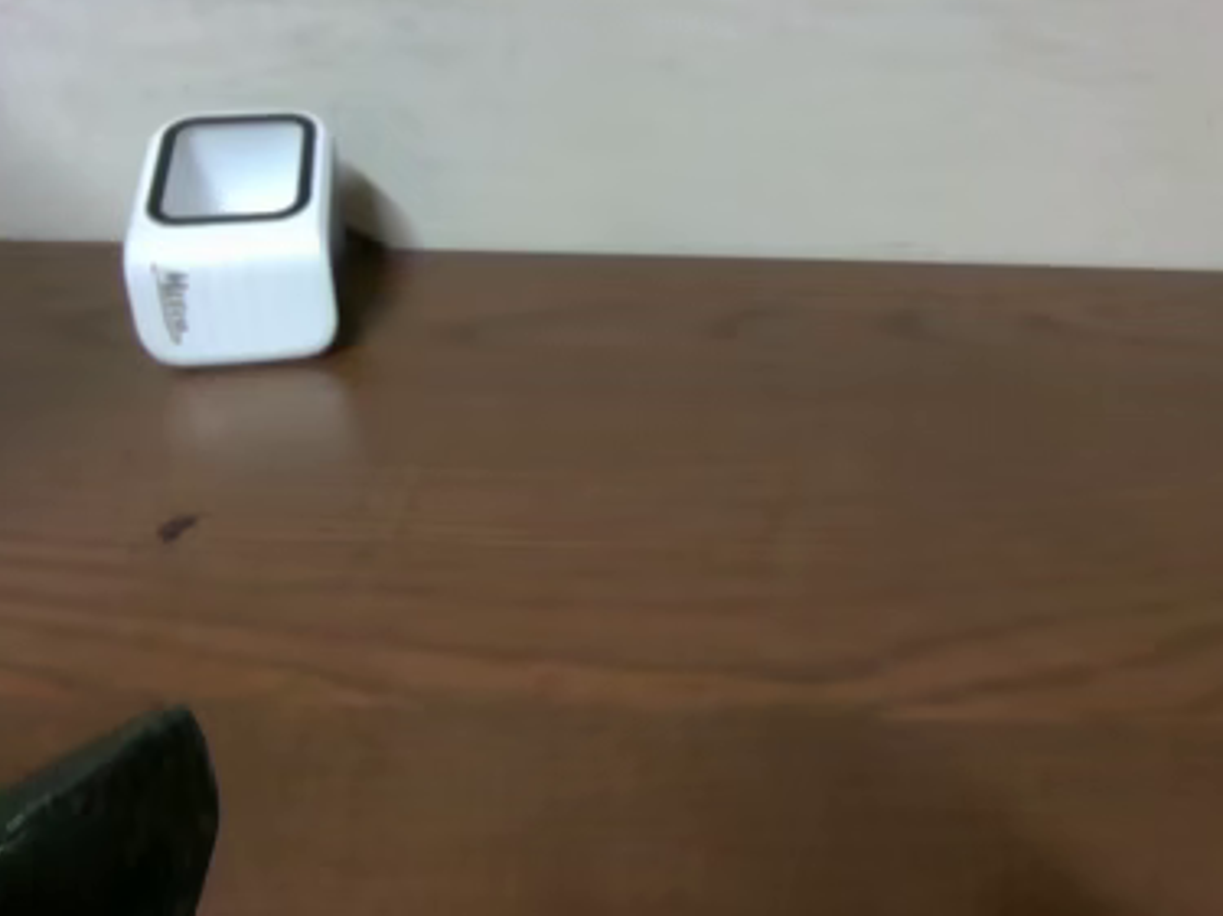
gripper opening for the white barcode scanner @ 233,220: 8.9 cm
